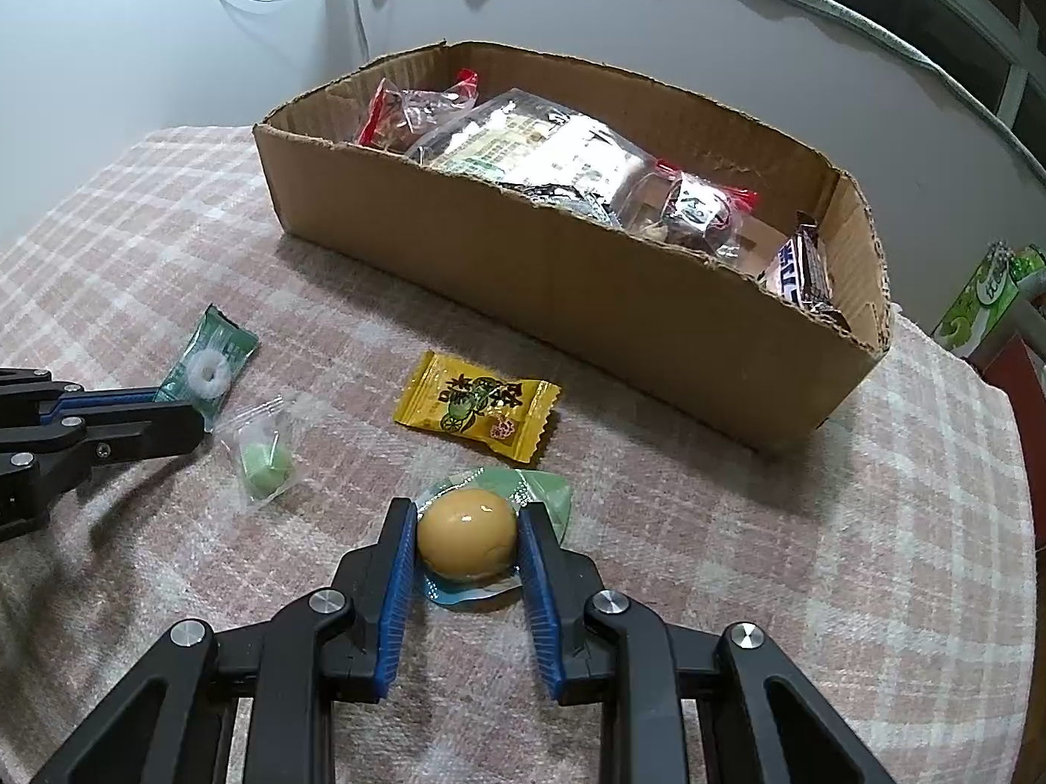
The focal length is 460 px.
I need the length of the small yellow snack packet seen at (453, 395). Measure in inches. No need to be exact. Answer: 2
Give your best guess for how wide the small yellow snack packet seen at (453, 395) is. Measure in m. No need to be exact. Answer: 0.02
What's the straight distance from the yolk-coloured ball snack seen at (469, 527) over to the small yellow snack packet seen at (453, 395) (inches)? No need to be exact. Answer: 2
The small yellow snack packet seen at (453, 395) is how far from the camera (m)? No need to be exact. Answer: 0.15
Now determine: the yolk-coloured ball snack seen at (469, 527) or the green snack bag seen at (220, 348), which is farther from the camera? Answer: green snack bag
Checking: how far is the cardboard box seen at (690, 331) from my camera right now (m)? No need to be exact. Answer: 0.12
